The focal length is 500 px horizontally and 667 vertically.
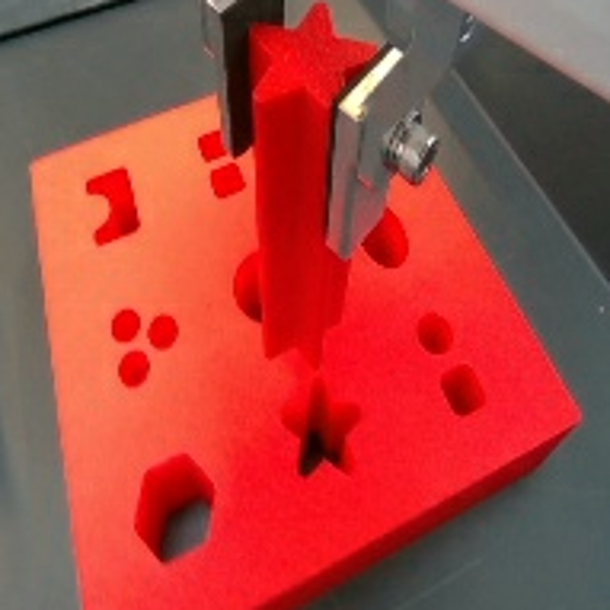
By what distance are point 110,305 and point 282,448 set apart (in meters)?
0.106

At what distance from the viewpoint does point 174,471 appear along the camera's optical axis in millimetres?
230

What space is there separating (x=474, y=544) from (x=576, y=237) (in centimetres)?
17.9

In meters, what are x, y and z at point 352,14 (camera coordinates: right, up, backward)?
(0.043, 0.196, -0.441)

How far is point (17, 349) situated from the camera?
0.961 feet

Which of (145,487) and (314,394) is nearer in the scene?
(145,487)

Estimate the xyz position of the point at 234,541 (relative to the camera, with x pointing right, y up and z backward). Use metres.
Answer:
(-0.030, -0.074, -0.209)

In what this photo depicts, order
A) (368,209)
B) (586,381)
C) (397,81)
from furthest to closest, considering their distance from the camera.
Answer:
(586,381)
(368,209)
(397,81)

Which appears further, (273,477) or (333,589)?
(333,589)

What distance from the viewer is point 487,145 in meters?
0.380

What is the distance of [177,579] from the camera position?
0.662 feet

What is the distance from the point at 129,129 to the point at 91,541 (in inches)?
7.39

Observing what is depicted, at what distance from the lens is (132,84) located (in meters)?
0.394

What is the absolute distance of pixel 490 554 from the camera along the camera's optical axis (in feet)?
0.853

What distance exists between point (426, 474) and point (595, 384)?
140 mm

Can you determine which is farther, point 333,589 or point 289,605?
point 333,589

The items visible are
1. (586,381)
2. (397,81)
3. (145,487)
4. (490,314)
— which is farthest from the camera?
(586,381)

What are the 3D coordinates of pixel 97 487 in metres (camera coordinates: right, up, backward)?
(-0.091, -0.060, -0.215)

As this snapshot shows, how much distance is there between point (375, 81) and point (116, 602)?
17.8 centimetres

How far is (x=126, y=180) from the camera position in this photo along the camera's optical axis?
0.976ft

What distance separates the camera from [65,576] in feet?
0.802

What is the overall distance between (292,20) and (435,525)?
33.4 cm

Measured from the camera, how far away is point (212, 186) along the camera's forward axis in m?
0.294
